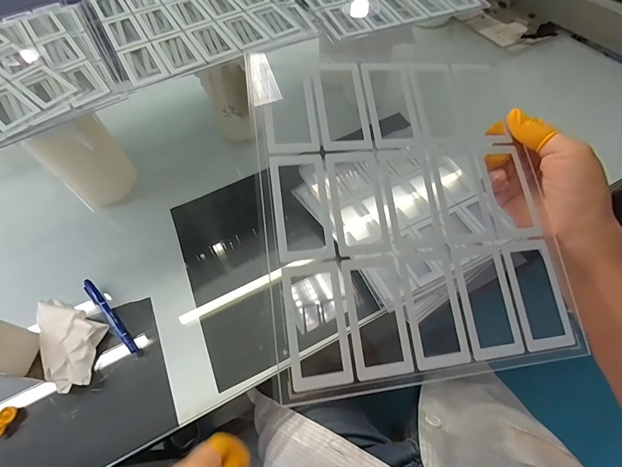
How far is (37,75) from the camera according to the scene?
0.376 m

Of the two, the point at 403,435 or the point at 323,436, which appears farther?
the point at 403,435

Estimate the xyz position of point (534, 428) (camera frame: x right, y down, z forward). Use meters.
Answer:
(0.308, 0.268, 0.448)

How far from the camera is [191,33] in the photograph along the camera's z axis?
0.415 m

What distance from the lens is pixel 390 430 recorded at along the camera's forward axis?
0.502 meters

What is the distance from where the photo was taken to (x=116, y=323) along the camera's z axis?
44.9 cm

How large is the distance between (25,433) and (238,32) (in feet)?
1.849

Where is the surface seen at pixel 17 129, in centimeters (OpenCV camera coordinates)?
(-29.8, -10.6, 33.0)

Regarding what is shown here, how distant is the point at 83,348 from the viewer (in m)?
0.423

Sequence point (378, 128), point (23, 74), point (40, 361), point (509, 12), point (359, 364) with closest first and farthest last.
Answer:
point (359, 364) → point (378, 128) → point (23, 74) → point (40, 361) → point (509, 12)

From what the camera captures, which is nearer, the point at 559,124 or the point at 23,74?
the point at 23,74

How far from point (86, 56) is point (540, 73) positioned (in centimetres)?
110.5

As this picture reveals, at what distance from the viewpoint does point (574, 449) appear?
0.476 metres

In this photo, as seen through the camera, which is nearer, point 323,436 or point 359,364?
point 359,364

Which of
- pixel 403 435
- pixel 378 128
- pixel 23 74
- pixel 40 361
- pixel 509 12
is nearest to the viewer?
pixel 378 128

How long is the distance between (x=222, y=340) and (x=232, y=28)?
41.5 centimetres

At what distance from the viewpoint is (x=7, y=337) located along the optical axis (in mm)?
394

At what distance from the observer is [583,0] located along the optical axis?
90.6cm

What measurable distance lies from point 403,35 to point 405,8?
0.132m

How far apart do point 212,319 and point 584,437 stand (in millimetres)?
558

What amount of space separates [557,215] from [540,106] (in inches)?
39.29

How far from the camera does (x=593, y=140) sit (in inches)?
38.18

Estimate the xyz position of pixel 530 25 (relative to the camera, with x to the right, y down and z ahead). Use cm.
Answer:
(56.7, -53.8, 83.9)
